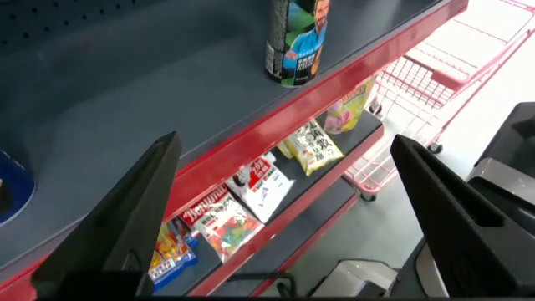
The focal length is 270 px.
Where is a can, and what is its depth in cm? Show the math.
Pixel: (294, 45)
Edge pixels: (267, 38), (322, 45)
Span in the image = sqrt((322 - 267)^2 + (45 - 38)^2) = 55 px
Actual span: about 6.1 cm
Distance = focal length * actual span / span in the image = 270 * 6.1 / 55 = 29.9 cm
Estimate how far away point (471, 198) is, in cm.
8.9
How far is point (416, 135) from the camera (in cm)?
138.0
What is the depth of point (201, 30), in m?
0.394
